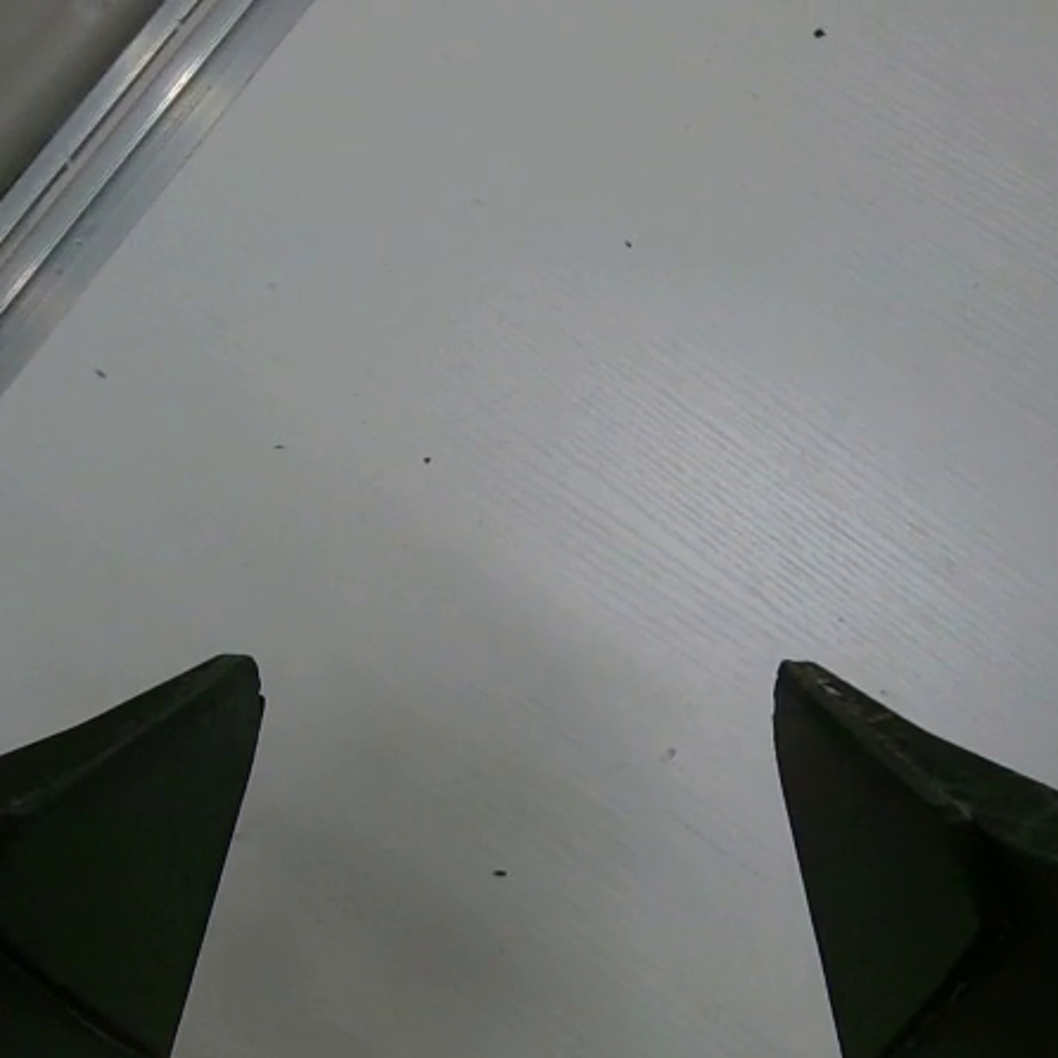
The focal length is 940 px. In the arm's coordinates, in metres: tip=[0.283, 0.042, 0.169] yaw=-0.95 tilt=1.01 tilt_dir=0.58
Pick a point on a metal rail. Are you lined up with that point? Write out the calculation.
Metal rail: at (17, 259)
Where the gripper would land if it went straight down: (506, 685)
Gap right in the picture: about -0.176 m
Gap up in the picture: about 0.151 m
Picture right, in the arm's axes = (cos(yaw), sin(yaw)) = (cos(-0.95), sin(-0.95)) = (0.582, -0.813)
Picture up, in the arm's axes = (-sin(yaw), cos(yaw)) = (0.813, 0.582)
Move = gap right * picture right + gap up * picture up = -0.176 * (0.582, -0.813) + 0.151 * (0.813, 0.582) = (0.020, 0.231) m
New position = tip + move = (0.283, 0.042) + (0.020, 0.231) = (0.303, 0.273) m
Distance to move = sqrt(0.020^2 + 0.231^2) = 0.232 m
Lined up (within 0.02 m)? 0.232 >= 0.02, so no
